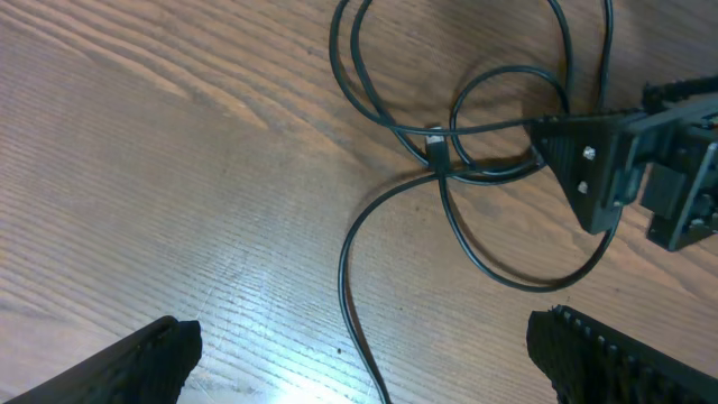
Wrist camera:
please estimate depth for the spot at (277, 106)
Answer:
The distance from the camera to the spot at (277, 106) comes out to 26.4 cm.
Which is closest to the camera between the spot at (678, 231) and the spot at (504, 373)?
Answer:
Of the spot at (504, 373) and the spot at (678, 231), the one nearer the lens is the spot at (678, 231).
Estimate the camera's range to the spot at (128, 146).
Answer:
Seen from the camera, the spot at (128, 146) lies at a depth of 26.1 cm.
